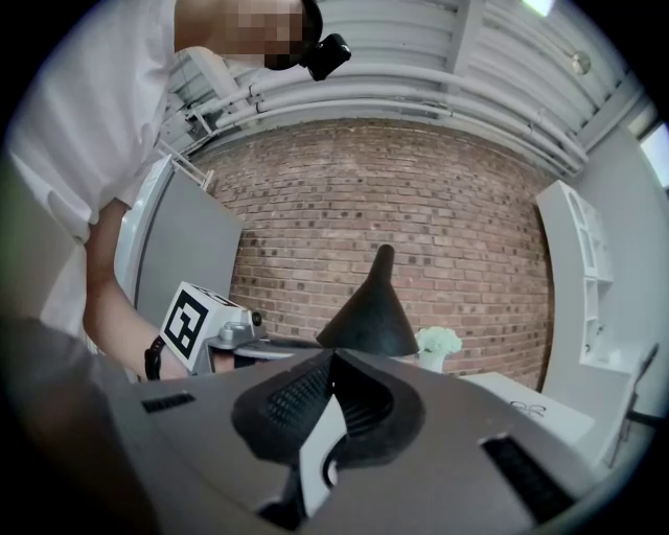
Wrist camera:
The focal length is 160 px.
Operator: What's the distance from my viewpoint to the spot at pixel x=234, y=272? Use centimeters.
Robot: roughly 88.4 cm
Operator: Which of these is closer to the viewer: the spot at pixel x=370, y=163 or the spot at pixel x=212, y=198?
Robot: the spot at pixel x=212, y=198
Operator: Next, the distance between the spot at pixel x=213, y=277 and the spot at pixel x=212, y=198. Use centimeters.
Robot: roughly 38.9 cm
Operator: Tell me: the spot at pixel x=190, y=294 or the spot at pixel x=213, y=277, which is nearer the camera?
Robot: the spot at pixel x=190, y=294
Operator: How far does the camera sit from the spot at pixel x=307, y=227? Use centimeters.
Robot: roughly 87.1 cm
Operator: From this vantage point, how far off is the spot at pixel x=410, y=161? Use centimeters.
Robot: roughly 88.5 cm
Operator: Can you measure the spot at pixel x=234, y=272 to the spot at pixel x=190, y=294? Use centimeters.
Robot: roughly 91.1 cm
